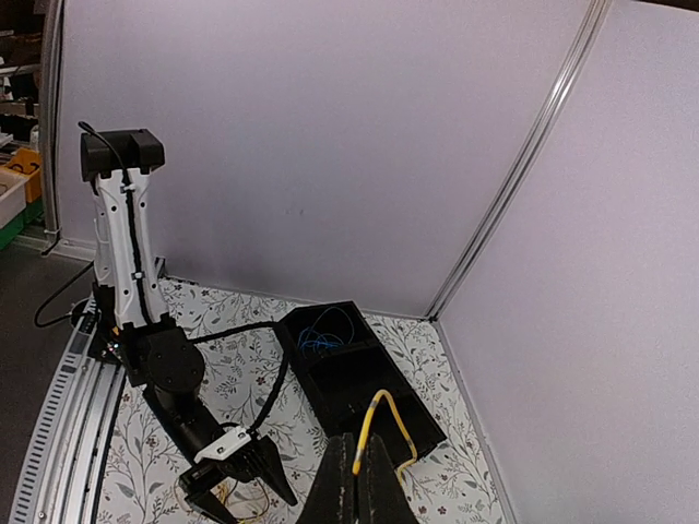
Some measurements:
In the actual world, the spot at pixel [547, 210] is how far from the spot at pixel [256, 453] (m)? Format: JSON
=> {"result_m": 0.703}
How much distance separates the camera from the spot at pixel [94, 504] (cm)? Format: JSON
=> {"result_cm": 36.1}
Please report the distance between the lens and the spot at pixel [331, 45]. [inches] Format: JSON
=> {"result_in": 23.7}
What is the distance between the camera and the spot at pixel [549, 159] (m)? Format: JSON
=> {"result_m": 0.713}
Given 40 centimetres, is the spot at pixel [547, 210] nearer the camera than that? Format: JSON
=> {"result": false}
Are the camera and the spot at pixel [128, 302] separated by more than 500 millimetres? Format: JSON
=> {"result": false}
